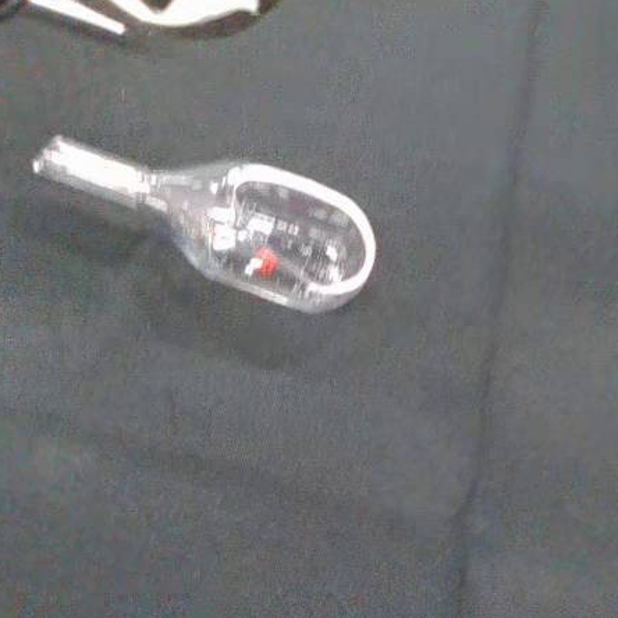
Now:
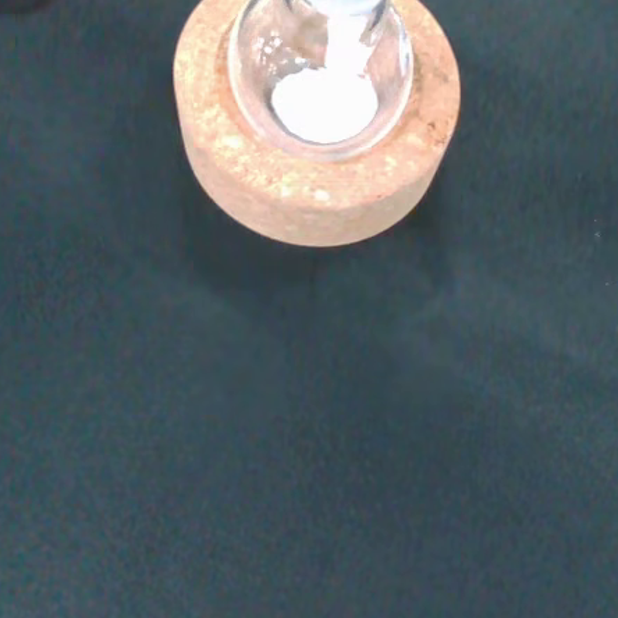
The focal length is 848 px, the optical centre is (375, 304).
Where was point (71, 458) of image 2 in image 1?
out of view
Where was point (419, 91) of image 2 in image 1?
out of view
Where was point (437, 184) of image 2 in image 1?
out of view
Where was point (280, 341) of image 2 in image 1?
out of view
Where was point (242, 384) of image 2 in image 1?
out of view
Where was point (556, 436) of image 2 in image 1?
out of view
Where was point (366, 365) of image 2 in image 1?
out of view
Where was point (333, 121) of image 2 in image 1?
out of view
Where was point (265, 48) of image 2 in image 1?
out of view
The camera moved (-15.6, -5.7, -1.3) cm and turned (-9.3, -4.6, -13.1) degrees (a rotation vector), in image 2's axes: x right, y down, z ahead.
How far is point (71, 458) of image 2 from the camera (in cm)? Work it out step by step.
Same point in image 1: out of view, so can't triangulate
Depth by eye ≈ 22.0 cm
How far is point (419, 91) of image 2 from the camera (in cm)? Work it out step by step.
Same point in image 1: out of view, so can't triangulate
Depth by eye ≈ 23.7 cm
